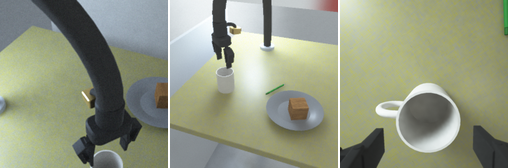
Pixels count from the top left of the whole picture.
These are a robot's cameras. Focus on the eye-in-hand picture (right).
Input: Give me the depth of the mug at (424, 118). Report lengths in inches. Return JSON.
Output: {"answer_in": 10.0}
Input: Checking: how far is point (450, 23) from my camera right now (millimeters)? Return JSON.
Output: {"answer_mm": 240}
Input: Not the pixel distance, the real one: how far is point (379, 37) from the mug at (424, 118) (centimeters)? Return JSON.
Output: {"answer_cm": 16.4}
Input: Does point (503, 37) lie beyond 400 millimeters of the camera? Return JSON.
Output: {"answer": false}
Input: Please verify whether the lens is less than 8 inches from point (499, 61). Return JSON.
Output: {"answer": false}
